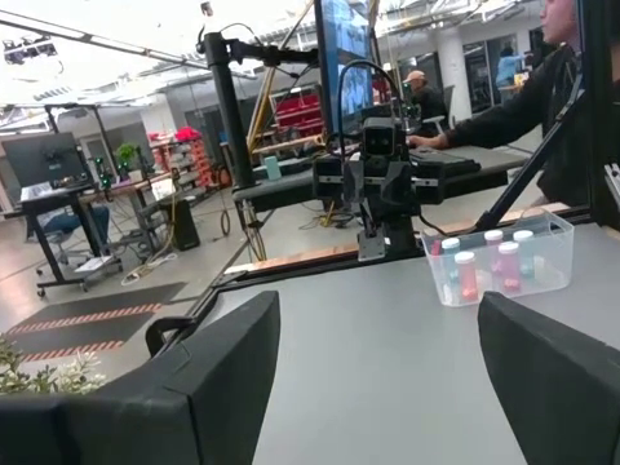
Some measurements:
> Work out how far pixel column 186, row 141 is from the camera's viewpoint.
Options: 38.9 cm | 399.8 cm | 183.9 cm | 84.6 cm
399.8 cm
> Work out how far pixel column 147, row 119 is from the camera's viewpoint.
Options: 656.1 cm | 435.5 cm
435.5 cm
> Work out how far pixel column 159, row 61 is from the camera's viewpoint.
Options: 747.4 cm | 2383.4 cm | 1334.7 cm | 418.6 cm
418.6 cm
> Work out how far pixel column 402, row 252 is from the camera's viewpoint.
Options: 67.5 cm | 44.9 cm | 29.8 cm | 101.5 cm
67.5 cm
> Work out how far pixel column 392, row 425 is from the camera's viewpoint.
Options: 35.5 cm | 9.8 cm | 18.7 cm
35.5 cm
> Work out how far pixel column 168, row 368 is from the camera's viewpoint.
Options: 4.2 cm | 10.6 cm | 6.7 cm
6.7 cm
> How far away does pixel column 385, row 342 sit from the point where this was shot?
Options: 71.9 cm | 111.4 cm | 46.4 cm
46.4 cm
